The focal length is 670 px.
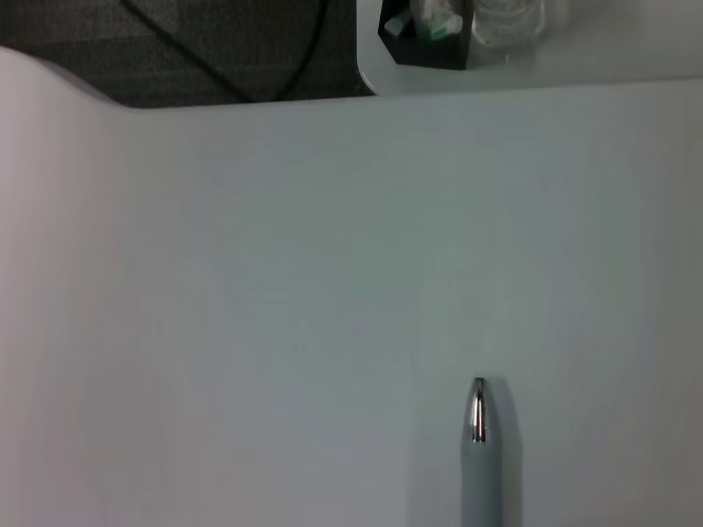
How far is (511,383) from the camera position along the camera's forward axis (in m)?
0.193

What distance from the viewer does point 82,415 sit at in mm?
227

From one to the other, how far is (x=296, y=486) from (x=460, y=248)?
0.296 feet

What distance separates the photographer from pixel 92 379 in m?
0.225

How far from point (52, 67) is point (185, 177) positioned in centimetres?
6.1

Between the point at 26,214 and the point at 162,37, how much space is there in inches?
45.03

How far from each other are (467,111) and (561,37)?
0.546m

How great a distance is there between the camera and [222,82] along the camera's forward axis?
1.243 metres

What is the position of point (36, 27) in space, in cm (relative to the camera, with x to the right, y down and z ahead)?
(-60.3, -46.9, 132.7)

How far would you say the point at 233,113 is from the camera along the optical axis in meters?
0.207

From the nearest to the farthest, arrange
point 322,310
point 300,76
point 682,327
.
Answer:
point 682,327 < point 322,310 < point 300,76

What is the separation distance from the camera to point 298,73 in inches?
47.52

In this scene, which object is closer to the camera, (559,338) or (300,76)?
(559,338)

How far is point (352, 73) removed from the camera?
1.183 metres

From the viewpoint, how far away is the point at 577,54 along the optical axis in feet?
2.190

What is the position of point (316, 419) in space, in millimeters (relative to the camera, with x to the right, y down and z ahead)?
(-8, 48, 207)

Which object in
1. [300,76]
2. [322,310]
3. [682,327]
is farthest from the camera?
[300,76]

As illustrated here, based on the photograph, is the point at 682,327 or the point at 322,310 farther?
the point at 322,310

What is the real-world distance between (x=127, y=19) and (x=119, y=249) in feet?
3.954

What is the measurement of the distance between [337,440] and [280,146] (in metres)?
0.092

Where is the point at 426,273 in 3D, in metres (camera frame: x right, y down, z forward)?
(0.024, 0.002, 0.196)

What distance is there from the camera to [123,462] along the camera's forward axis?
0.735ft

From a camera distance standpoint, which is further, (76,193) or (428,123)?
(76,193)
